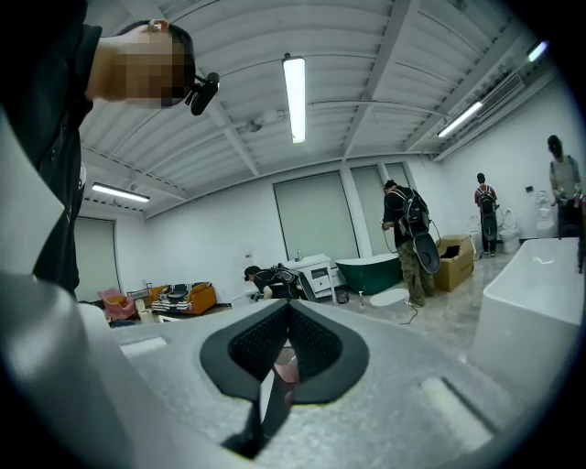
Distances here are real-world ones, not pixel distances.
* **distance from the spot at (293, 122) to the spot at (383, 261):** 8.1ft
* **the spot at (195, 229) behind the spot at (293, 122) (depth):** 5.1ft
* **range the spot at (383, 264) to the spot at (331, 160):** 7.9ft
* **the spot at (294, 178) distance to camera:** 9.7ft
